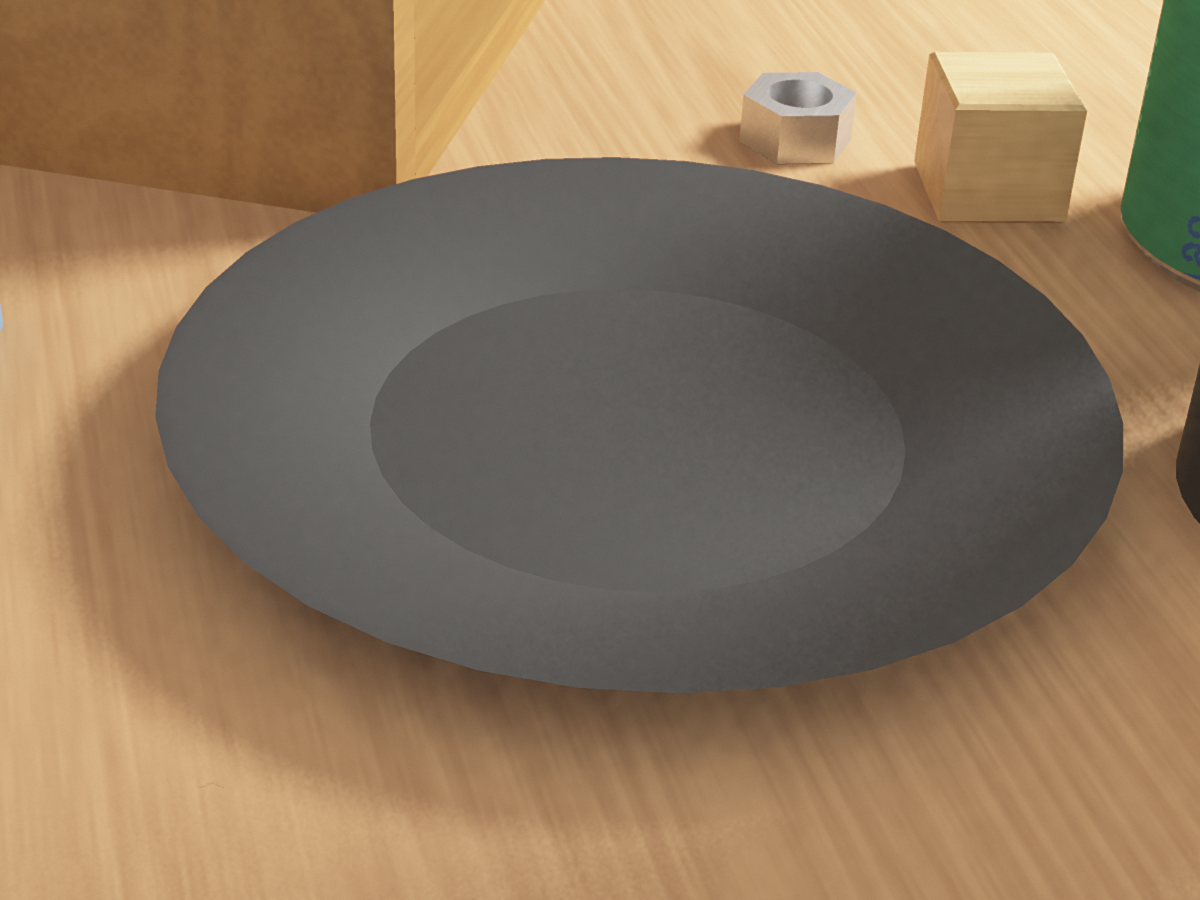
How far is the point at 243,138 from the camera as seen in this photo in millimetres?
489

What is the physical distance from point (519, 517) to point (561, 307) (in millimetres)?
78

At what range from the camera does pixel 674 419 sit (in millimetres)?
422

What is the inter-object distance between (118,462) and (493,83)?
193 millimetres

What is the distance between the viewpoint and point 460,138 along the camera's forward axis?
53.1 cm

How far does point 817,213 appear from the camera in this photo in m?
0.47

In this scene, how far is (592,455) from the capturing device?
41.0 cm

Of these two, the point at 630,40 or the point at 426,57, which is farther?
the point at 630,40

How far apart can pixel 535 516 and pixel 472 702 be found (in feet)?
0.16

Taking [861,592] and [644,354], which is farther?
[644,354]

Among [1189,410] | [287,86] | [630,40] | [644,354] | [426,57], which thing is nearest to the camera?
[1189,410]

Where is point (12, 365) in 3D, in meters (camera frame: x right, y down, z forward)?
(-0.123, -0.018, 0.436)

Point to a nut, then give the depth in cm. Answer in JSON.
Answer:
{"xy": [797, 117], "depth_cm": 51.9}

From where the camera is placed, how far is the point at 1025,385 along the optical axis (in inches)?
16.60

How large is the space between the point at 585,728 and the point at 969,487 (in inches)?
3.73

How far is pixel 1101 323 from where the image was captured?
0.47m

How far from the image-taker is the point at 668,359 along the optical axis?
44.1 cm

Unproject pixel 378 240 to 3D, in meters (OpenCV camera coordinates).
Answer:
(-0.049, -0.046, 0.459)
